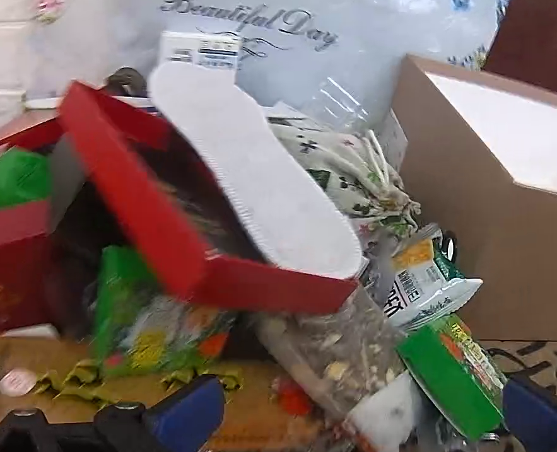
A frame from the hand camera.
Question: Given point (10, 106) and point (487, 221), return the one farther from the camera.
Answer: Point (10, 106).

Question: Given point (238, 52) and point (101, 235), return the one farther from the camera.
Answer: Point (238, 52).

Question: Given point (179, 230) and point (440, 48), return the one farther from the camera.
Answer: Point (440, 48).

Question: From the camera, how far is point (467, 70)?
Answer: 44.3 cm.

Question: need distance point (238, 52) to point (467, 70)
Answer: 23.3 cm.

